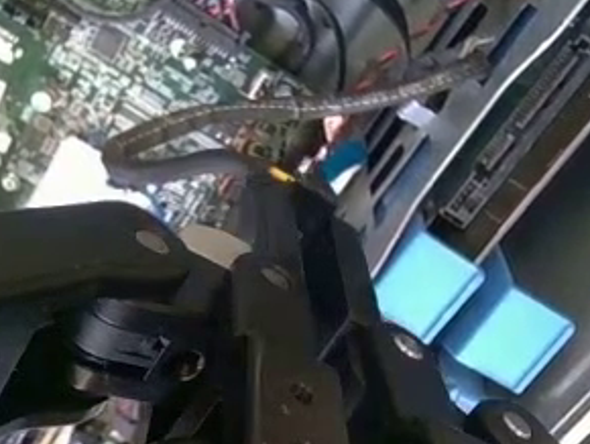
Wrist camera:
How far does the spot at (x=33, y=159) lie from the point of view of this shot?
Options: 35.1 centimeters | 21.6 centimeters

35.1 centimeters

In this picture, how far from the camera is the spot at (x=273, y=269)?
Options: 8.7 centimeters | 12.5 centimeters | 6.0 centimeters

12.5 centimeters

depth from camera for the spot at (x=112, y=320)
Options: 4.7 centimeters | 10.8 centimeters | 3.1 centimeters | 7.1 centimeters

10.8 centimeters

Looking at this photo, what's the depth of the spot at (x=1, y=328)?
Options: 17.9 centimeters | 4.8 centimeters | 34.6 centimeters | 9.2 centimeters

9.2 centimeters

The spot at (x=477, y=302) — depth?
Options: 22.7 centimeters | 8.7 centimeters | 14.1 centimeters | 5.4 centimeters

22.7 centimeters

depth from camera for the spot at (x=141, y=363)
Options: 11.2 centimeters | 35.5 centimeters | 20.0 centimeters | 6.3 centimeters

11.2 centimeters

